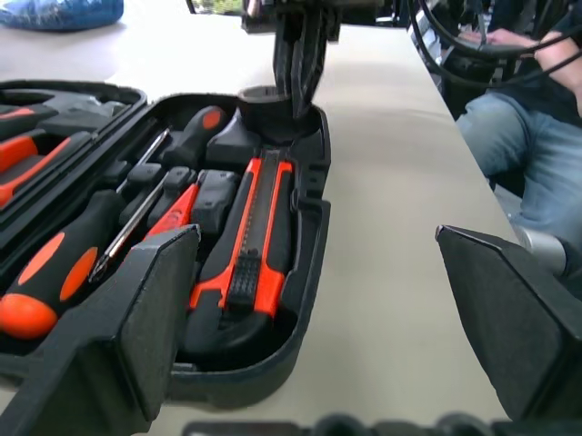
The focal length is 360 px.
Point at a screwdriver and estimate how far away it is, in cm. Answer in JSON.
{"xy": [37, 299], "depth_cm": 14.2}
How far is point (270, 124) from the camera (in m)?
0.269
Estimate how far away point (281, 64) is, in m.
0.265
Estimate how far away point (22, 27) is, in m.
0.588
